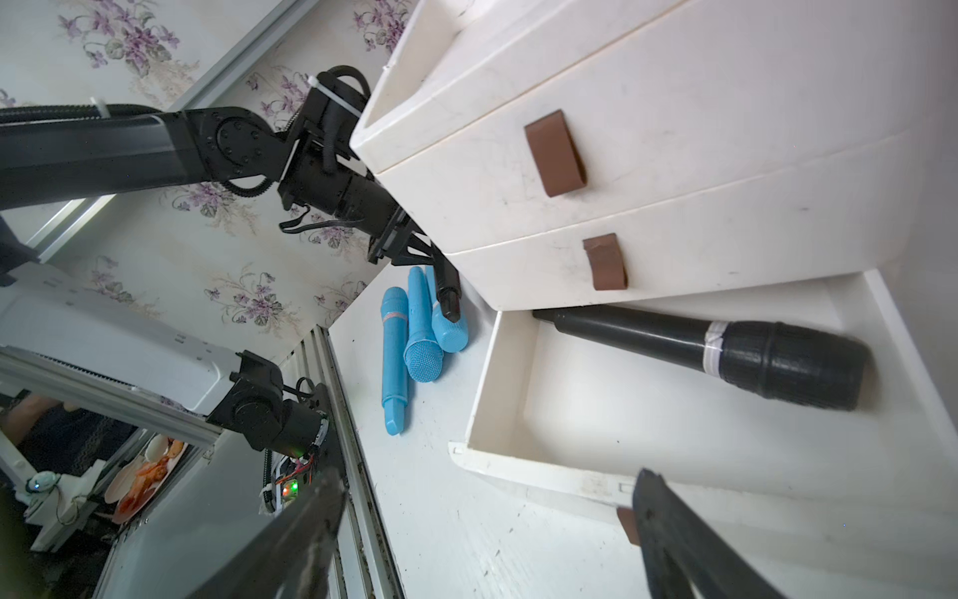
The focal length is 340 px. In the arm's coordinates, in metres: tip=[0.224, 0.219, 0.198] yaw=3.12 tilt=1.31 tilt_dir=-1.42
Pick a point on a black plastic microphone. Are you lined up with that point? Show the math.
Black plastic microphone: at (800, 365)
Where the gripper would land if it went straight down: (651, 586)
Error right in the image ≈ 0.119 m
Error up in the image ≈ 0.079 m
Image right, in the arm's axes = (cos(yaw), sin(yaw)) = (cos(3.12), sin(3.12)) = (-1.000, 0.022)
Image up, in the arm's axes = (-sin(yaw), cos(yaw)) = (-0.022, -1.000)
Move = error right * image right + error up * image up = 0.119 * (-1.000, 0.022) + 0.079 * (-0.022, -1.000) = (-0.121, -0.076) m
Target = tip + move = (0.224, 0.219) + (-0.121, -0.076) = (0.103, 0.143) m
Length of the move = sqrt((-0.121)^2 + (-0.076)^2) = 0.143 m
Lined up (within 0.02 m)? 0.143 >= 0.02, so no
